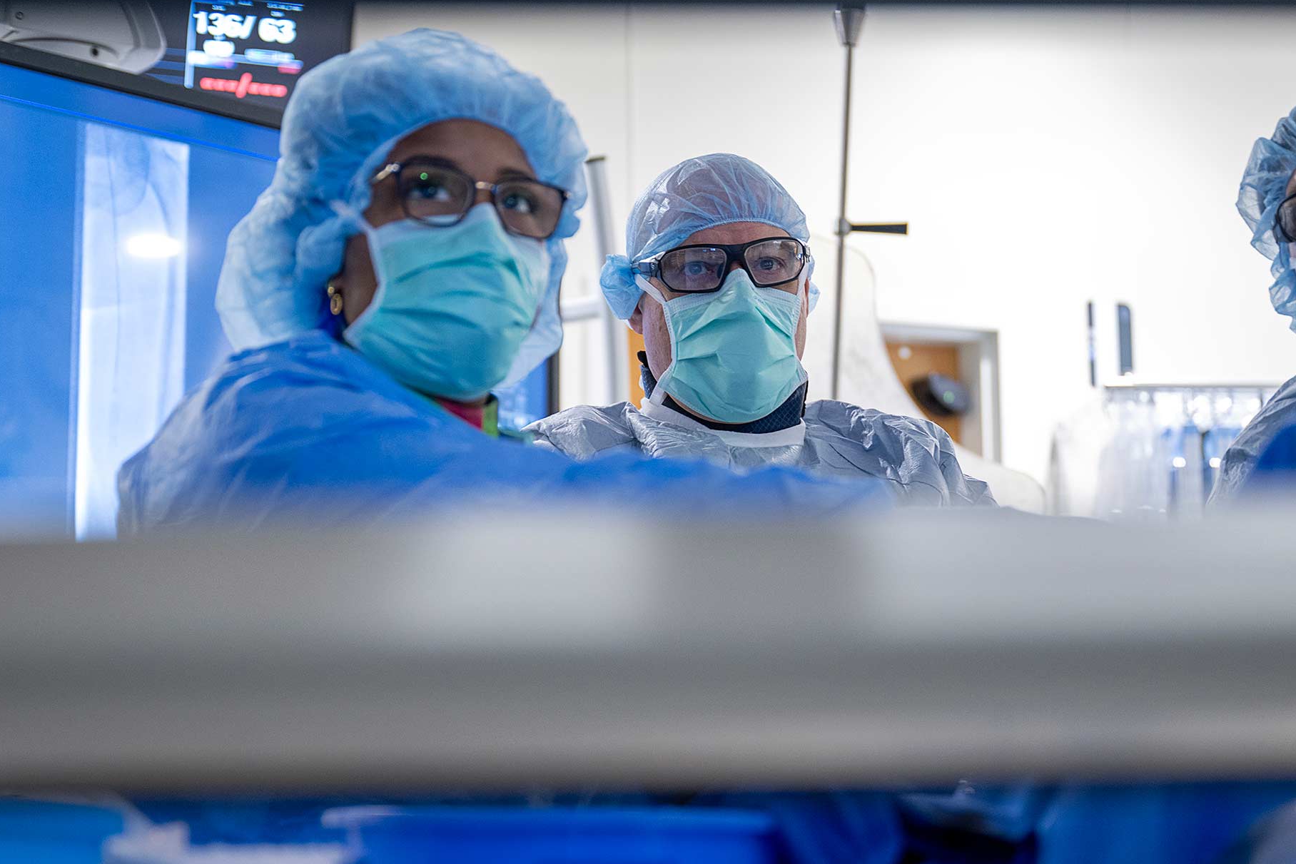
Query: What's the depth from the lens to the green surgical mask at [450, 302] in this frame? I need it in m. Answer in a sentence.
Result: Measured from the camera, the green surgical mask at [450, 302] is 1.118 m away.
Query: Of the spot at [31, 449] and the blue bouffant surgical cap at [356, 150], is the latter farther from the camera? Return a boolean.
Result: false
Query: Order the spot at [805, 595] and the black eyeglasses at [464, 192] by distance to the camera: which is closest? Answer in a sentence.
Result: Between the black eyeglasses at [464, 192] and the spot at [805, 595], the nearer to the camera turns out to be the spot at [805, 595].
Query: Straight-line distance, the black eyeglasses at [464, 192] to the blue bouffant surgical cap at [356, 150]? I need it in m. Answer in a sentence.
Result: A straight line from the black eyeglasses at [464, 192] to the blue bouffant surgical cap at [356, 150] would be 0.085 m long.
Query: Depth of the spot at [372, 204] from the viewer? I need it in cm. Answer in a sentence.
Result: From the viewpoint of this photo, the spot at [372, 204] is 113.6 cm away.
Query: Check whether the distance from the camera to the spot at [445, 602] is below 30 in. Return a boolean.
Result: true
